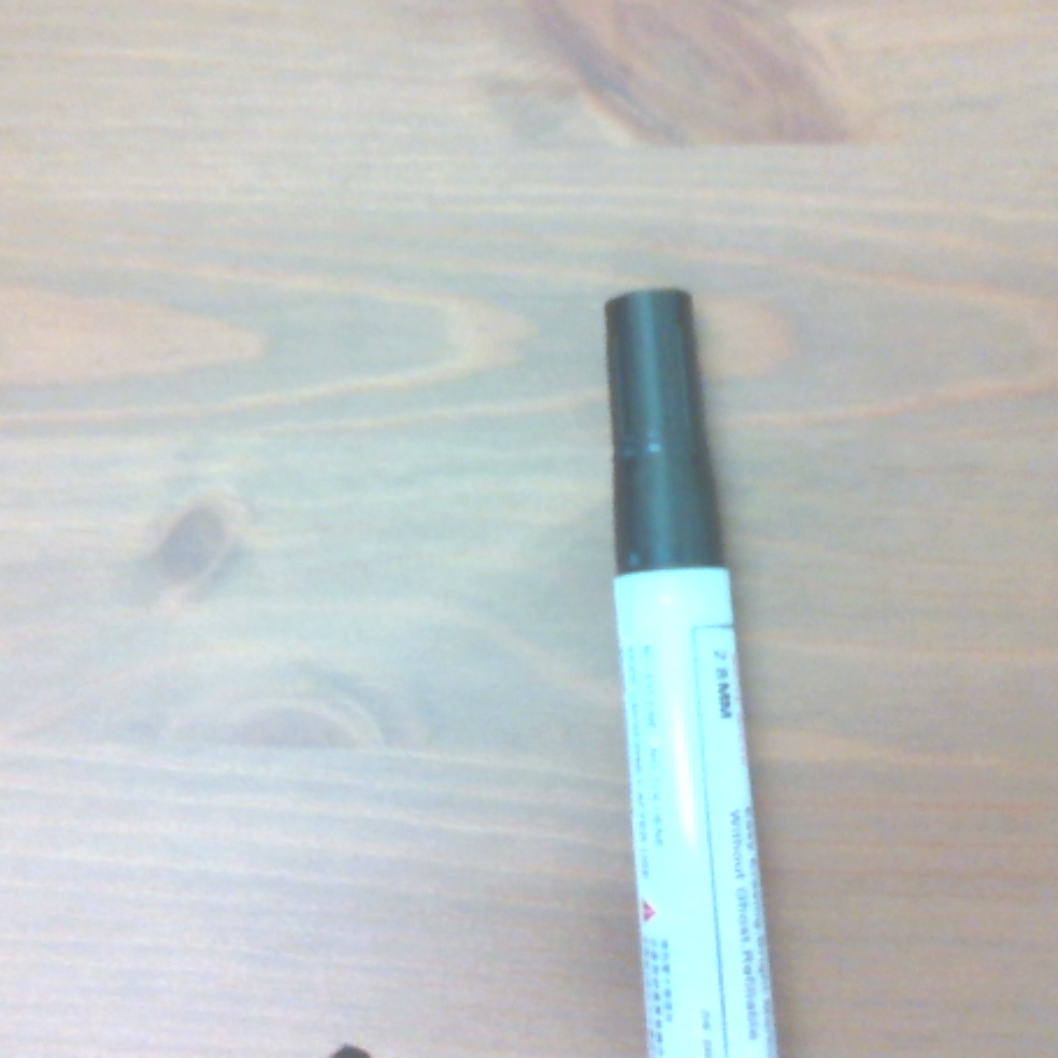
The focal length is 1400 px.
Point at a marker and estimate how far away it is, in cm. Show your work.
Location: (703, 940)
Edges: (623, 680), (735, 672)
Span in pixels = √((735 − 623)² + (680 − 672)²) = 112 px
Actual span ≈ 1.5 cm
Depth = focal length × actual span ÷ span in pixels = 1400 × 1.5 ÷ 112 = 18.8 cm
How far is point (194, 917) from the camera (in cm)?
20.1
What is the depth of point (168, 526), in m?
0.210
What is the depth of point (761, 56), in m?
0.215
